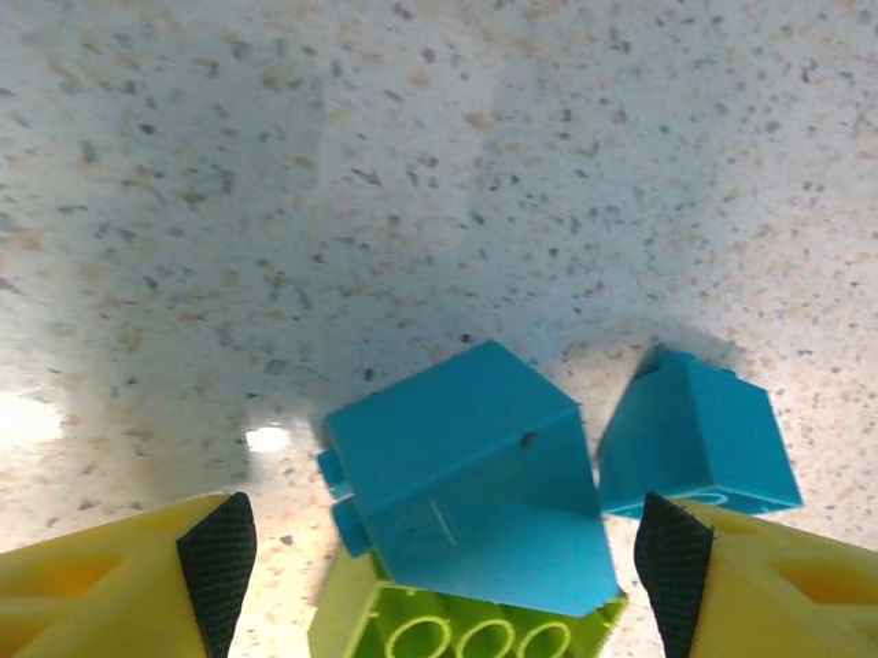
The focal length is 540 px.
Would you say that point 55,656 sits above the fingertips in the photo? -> no
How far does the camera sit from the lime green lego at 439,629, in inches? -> about 4.1 in
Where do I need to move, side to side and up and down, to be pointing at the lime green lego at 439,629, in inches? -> left by 0.0 in and down by 1.1 in
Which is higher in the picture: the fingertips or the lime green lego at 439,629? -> the fingertips
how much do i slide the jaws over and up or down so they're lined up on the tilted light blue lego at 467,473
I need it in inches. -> right by 0.1 in and up by 0.4 in
